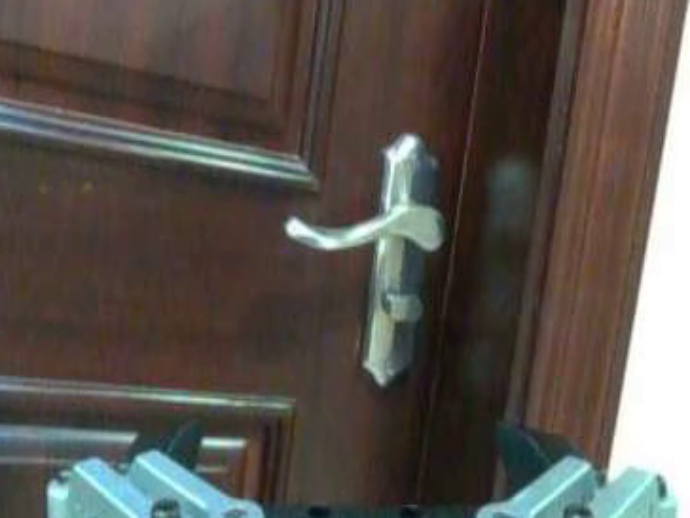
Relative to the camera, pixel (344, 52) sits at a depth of 0.449 m.
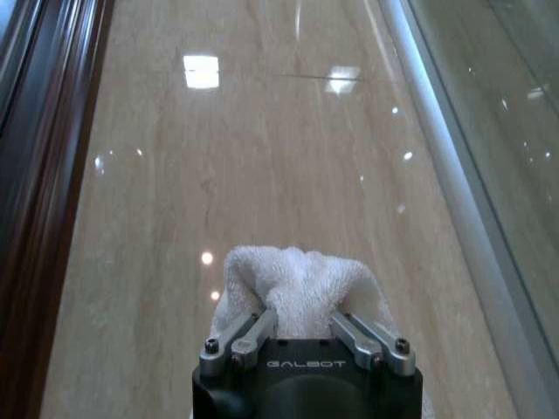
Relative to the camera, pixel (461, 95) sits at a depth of 0.466 m.
